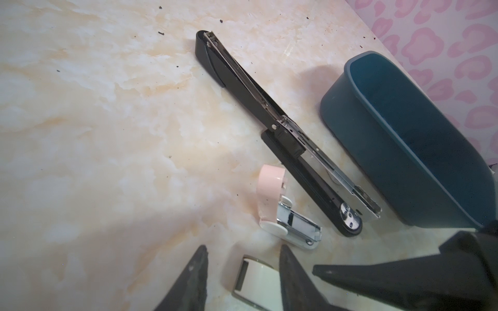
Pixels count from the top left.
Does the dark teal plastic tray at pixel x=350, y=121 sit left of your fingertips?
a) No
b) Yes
a
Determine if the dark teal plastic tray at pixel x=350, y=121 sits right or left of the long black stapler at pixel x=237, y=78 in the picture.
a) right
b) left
a
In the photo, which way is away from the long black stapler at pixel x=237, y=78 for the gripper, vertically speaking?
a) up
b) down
b
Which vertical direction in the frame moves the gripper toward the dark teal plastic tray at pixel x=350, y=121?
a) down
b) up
b
